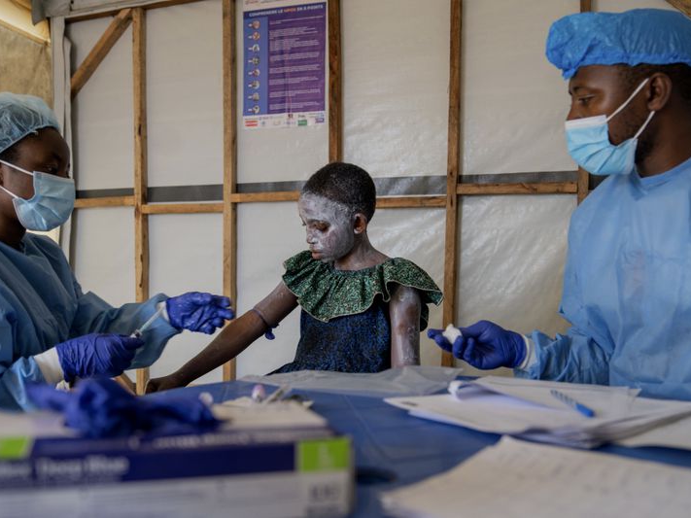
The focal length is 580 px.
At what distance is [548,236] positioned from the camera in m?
3.29

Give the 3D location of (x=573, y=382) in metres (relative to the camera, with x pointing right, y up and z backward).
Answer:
(0.60, -0.33, -1.54)

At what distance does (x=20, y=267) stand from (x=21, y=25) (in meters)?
3.02

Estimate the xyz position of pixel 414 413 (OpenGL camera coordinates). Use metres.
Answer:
(0.12, -0.28, -1.04)

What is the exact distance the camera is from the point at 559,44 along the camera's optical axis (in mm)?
1646

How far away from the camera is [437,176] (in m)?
3.49

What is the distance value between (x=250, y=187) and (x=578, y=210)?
8.31 ft

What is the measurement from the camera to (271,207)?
3.85 meters

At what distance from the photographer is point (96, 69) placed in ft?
14.0

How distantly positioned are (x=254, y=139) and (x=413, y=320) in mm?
2296

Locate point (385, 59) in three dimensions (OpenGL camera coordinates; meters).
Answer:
(0.24, 1.22, -3.57)

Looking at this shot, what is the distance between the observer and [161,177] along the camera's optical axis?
413 cm

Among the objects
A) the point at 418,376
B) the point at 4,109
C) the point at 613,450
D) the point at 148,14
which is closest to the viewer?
the point at 613,450

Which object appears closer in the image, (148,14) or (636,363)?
(636,363)

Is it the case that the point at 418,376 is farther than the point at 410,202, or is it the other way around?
the point at 410,202

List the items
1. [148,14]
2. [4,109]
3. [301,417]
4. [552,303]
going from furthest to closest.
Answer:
[148,14] > [552,303] > [4,109] > [301,417]

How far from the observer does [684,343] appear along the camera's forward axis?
1.43 m

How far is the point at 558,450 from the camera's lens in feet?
2.63

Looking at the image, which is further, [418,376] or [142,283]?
[142,283]

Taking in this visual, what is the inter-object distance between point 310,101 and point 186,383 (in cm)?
222

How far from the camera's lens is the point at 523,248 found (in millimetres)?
3330

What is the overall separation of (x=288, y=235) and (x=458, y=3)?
1737mm

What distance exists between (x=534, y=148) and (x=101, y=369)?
8.49ft
